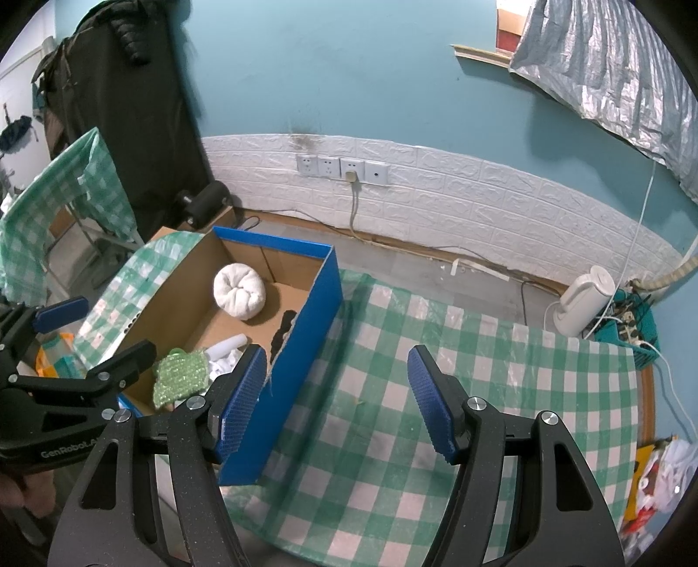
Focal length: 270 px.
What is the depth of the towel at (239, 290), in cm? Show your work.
Physical span ≈ 7.7 cm
Opposite edges: (224, 311), (255, 270)
Apparent span = sqrt((255 - 224)^2 + (311 - 270)^2) = 51 px
Depth = focal length * physical span / apparent span = 270 * 7.7 / 51 = 40.8 cm
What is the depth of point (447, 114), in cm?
57.9
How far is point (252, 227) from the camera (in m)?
1.16
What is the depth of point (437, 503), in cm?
22.5
